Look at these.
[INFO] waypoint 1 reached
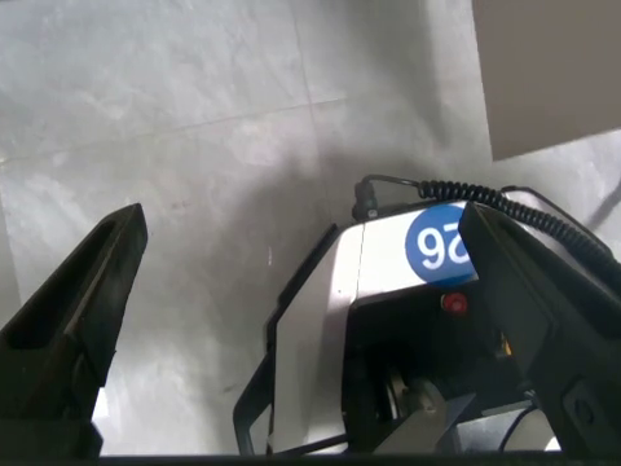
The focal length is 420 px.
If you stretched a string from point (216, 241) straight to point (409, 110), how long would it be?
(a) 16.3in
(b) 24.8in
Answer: a
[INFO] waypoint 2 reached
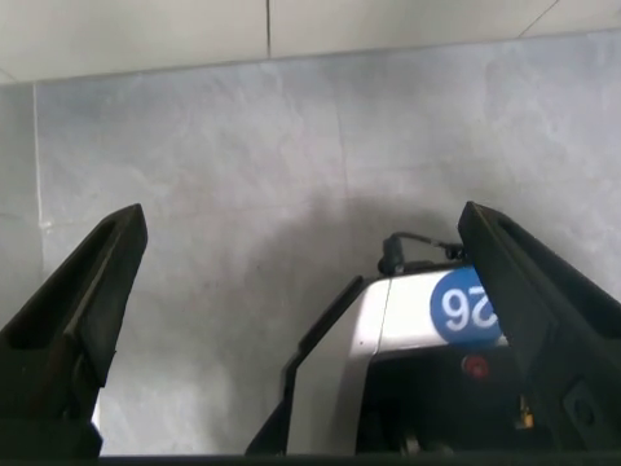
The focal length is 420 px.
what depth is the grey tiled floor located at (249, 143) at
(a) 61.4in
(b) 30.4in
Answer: b
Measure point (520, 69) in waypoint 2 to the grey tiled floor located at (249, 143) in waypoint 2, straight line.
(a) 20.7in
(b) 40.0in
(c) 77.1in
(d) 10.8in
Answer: a
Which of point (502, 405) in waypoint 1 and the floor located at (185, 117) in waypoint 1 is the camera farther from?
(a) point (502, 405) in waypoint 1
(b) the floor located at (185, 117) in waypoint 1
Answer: b
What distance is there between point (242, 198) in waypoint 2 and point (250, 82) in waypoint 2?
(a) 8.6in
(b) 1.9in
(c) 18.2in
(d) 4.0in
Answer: a
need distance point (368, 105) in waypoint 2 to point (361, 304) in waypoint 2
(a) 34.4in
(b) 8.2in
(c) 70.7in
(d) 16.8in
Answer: d
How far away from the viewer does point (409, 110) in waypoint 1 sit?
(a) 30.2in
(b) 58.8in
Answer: a
